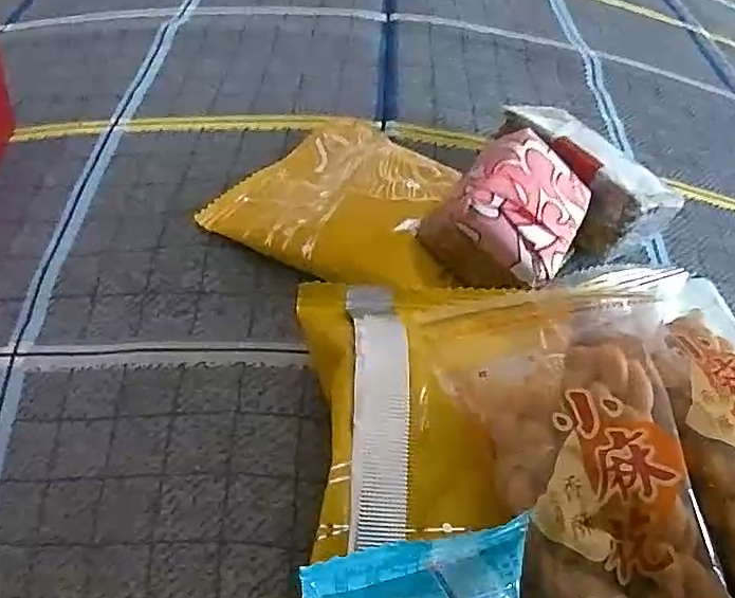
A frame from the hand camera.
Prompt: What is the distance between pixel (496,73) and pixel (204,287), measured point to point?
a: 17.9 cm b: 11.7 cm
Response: a: 17.9 cm

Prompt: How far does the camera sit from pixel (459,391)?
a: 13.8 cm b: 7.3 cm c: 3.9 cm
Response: a: 13.8 cm

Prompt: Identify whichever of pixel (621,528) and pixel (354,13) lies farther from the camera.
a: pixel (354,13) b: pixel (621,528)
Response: a: pixel (354,13)

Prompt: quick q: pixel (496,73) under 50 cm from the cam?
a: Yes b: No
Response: a: Yes

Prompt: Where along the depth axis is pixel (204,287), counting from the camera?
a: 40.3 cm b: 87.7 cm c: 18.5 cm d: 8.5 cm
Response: c: 18.5 cm

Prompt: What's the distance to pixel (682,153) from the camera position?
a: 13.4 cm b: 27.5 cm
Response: b: 27.5 cm

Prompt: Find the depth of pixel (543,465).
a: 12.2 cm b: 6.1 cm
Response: a: 12.2 cm

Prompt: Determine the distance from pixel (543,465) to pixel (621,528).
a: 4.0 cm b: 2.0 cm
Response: b: 2.0 cm

